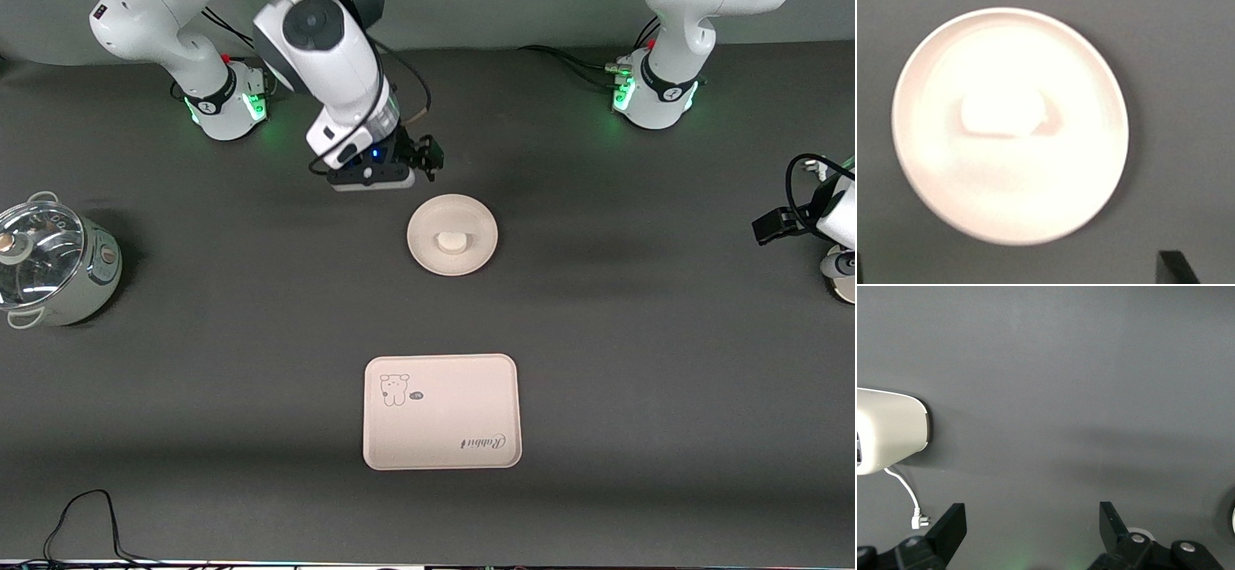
The segment joining the bun at <1001, 113> and the plate at <1067, 174> has a length of 81 mm.
Along the camera's viewing axis, the spot at pixel <1013, 213> is 431 mm out.
The distance between the lens and the plate at <1067, 174> is 419 mm.
